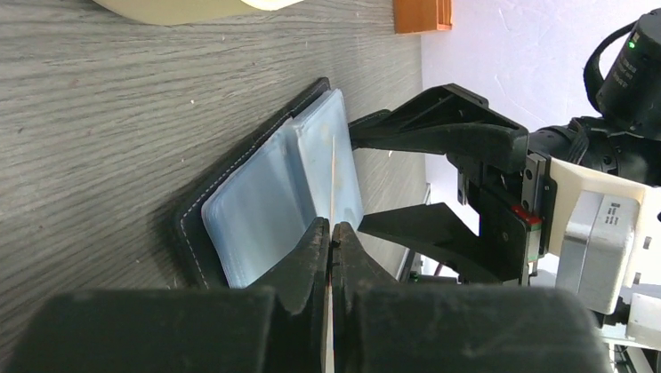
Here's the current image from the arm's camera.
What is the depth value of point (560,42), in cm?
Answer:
~60.7 cm
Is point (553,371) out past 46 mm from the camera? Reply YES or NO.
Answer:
NO
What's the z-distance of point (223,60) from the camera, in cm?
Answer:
~14.9 cm
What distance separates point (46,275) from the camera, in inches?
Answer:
~3.5 in
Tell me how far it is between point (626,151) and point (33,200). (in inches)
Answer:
~11.1 in
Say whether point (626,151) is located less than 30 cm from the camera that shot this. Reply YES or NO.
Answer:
YES
